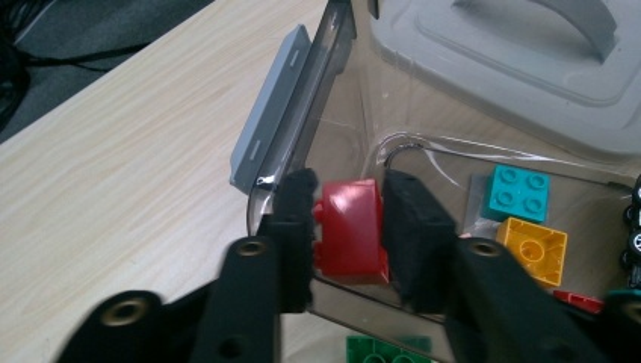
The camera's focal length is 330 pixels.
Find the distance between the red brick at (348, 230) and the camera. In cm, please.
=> 9.8 centimetres
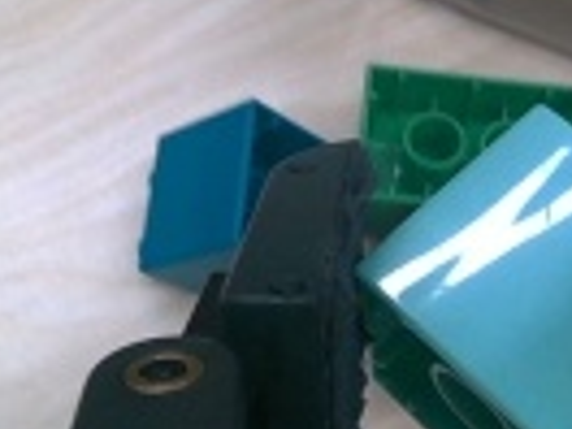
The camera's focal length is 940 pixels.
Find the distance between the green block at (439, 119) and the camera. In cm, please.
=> 19.8 centimetres
